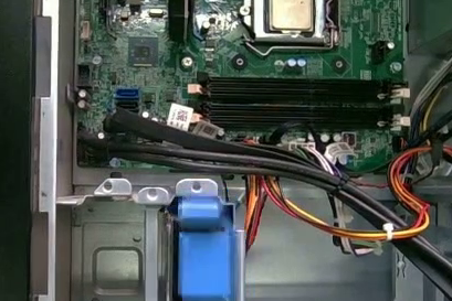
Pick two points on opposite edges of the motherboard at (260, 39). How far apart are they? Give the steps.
Actual size ≈ 24.5 cm
Edges: (77, 39), (402, 39)
Size in pixels = 402 − 77 = 325 px
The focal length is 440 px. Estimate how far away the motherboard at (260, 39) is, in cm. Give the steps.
Depth = focal length × actual size ÷ size in pixels = 440 × 24.5 ÷ 325 = 33.2 cm
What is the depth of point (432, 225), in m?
0.29
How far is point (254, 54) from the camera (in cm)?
32.5
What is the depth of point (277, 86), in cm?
31.9
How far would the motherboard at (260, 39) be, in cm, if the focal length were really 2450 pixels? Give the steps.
Depth = focal length × actual size ÷ size in pixels = 2450 × 24.5 ÷ 325 = 184.7 cm
